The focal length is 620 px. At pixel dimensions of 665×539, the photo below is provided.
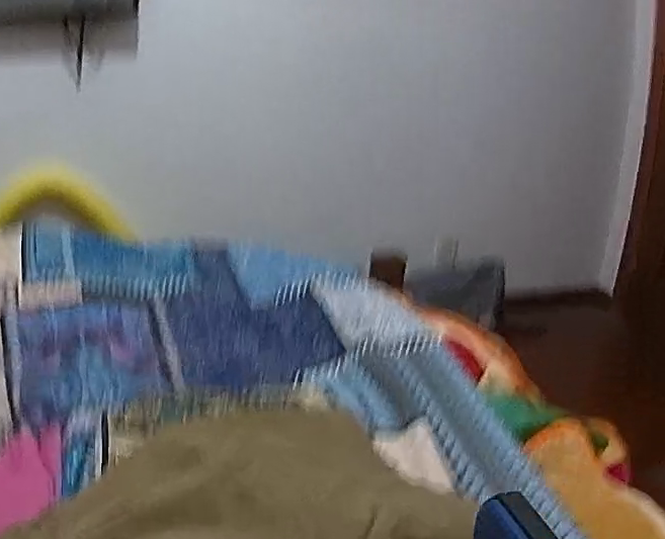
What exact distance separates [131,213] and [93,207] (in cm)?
11.1

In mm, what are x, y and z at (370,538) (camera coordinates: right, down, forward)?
(30, 175, 384)

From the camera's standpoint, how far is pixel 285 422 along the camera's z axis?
55.9cm

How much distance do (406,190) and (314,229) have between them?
0.331m

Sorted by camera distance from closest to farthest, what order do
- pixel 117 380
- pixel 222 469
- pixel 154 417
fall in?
pixel 222 469 < pixel 154 417 < pixel 117 380

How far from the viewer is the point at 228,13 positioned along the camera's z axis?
154.0 centimetres

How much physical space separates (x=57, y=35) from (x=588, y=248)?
209.9cm

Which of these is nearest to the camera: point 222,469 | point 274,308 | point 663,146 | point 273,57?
point 222,469

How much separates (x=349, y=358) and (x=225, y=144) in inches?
43.07

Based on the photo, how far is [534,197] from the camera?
221.6 cm

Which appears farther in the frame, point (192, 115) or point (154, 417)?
point (192, 115)

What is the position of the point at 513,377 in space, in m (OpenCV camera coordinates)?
(0.209, 0.118, 0.683)

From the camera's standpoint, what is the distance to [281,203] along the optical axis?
1800 mm

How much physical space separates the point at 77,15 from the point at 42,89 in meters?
0.211

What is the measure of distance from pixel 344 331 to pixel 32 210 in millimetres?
1092

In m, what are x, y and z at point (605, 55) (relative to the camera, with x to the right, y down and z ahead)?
(1.074, -0.824, 2.135)

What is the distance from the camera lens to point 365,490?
0.445m

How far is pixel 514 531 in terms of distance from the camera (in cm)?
10.4

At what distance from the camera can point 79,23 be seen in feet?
4.547

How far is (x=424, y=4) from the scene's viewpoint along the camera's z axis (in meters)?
1.765

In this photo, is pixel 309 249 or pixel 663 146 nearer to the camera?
pixel 309 249

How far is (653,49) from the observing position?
6.981 feet

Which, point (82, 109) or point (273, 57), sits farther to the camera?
point (273, 57)
